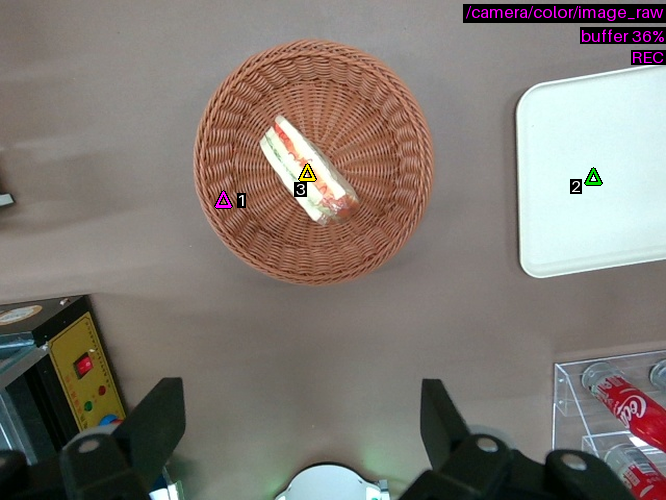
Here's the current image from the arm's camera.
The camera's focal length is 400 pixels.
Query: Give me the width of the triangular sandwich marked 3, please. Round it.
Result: 0.06 m
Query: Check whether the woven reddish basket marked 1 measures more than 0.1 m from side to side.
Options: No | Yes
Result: Yes
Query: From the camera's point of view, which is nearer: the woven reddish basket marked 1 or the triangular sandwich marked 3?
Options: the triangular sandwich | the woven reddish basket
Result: the triangular sandwich
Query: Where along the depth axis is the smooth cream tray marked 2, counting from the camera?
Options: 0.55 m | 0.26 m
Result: 0.55 m
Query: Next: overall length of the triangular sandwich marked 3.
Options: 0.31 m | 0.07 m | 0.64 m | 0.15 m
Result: 0.15 m
